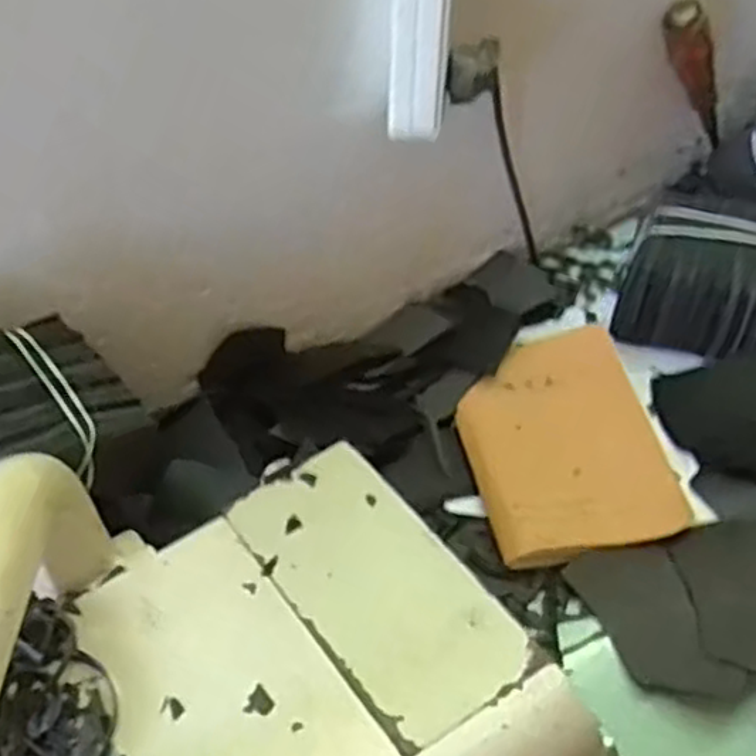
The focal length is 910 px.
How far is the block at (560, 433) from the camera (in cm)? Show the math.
Edge pixels: (528, 340), (603, 549)
Actual size ≈ 16.7 cm
Size in pixels = sqrt((603 - 528)^2 + (549 - 340)^2) = 222 px
Depth = focal length * actual size / size in pixels = 910 * 16.7 / 222 = 68.5 cm
